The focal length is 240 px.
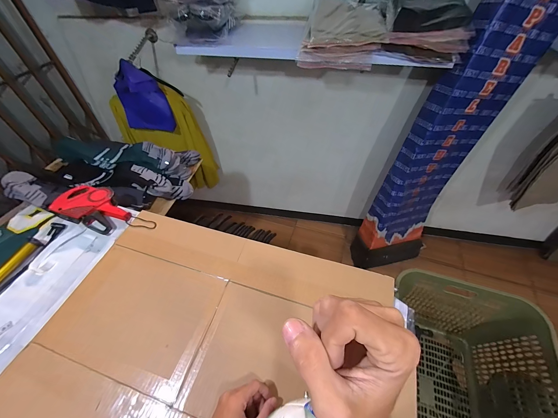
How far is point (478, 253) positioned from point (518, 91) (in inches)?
42.07

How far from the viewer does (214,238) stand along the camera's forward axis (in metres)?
0.66

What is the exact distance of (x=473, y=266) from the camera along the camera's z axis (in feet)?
5.49

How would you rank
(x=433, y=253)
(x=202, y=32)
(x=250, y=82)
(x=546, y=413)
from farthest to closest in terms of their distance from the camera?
(x=433, y=253) → (x=250, y=82) → (x=202, y=32) → (x=546, y=413)

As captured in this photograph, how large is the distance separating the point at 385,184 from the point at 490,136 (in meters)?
0.64

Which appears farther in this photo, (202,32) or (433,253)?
(433,253)

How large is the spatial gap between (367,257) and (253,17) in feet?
4.96

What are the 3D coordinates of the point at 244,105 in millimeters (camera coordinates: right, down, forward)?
(-216, -655, 1514)

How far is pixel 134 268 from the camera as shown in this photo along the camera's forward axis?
61.6cm

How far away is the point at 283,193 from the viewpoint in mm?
1895

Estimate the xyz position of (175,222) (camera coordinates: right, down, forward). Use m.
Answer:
(-0.301, 0.039, 0.693)

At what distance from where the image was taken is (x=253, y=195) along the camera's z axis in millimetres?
1970

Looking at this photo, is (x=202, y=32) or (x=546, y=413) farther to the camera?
(x=202, y=32)

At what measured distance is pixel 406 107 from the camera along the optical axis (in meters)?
1.30

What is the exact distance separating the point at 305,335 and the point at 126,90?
1.47 metres

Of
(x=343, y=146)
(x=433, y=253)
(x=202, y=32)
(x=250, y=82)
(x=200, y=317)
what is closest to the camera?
(x=200, y=317)

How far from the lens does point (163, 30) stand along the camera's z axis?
1273 millimetres

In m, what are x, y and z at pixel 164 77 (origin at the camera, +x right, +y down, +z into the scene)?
(-0.708, -0.812, 1.473)

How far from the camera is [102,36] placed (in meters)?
1.43

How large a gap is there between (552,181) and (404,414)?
4.483 ft

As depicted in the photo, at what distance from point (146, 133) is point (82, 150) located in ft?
1.33

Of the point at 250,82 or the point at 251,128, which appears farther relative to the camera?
the point at 251,128

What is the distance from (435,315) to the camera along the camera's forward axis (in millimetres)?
894
